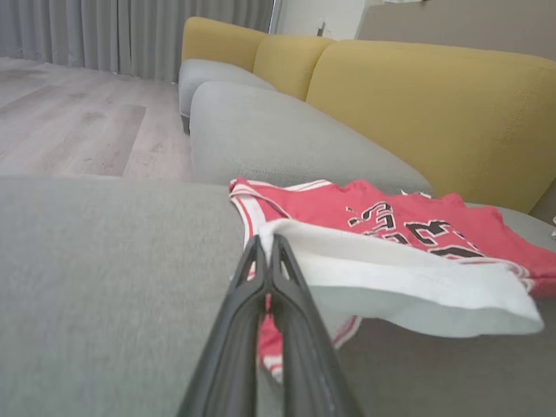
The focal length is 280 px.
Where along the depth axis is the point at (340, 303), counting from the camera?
Maybe 11.9 centimeters.
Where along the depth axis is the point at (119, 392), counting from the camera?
Maybe 12.5 centimeters.
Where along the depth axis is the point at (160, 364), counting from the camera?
Maybe 14.1 centimeters.
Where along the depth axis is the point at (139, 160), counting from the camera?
Maybe 122.6 centimeters.
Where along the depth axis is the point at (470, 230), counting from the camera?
Maybe 37.8 centimeters.
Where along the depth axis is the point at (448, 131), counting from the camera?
Maybe 75.9 centimeters.
